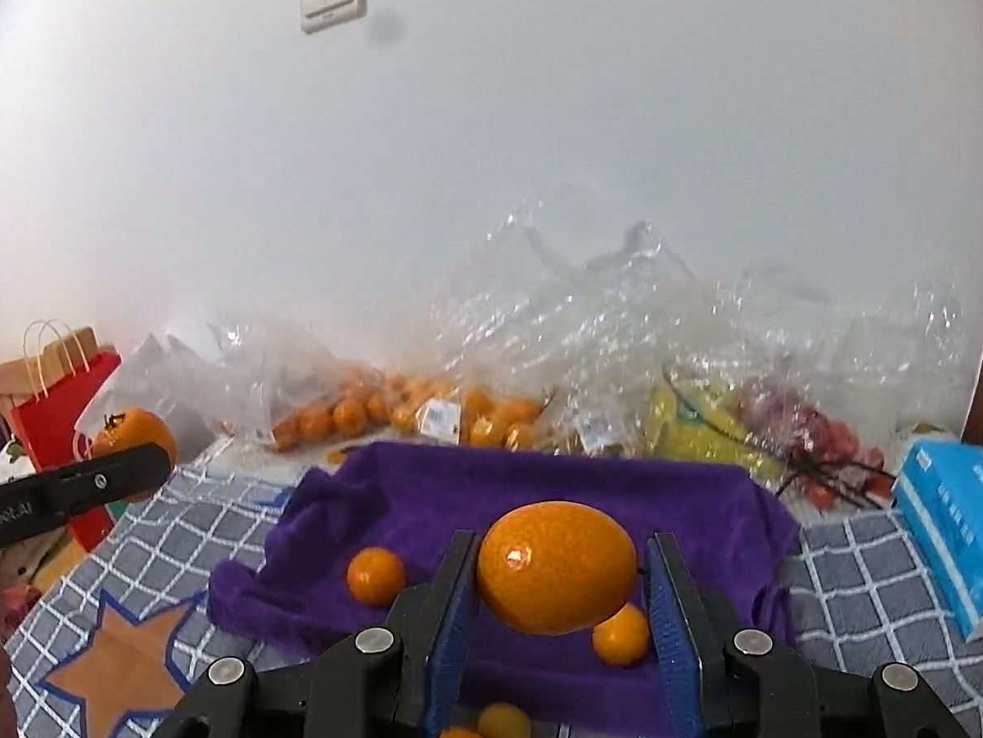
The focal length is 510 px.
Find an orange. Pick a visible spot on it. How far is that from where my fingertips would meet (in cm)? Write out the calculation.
Where the fingertips would meet: pixel (568, 557), depth ≈ 12.9 cm
Orange: pixel (556, 568), depth ≈ 10.3 cm
Forward = object depth - fingertip depth = 10.3 - 12.9 = -2.6 cm
Right of the fingertips ≈ -0.3 cm
Down from the fingertips ≈ -0.5 cm
Distance = √(forward² + right² + down²) = √((-2.6)² + (-0.3)² + (-0.5)²) = 2.7 cm
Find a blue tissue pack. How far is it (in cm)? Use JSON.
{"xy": [956, 494], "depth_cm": 27.5}
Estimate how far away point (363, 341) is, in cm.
57.4
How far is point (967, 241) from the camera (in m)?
0.41
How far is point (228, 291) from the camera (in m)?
0.57
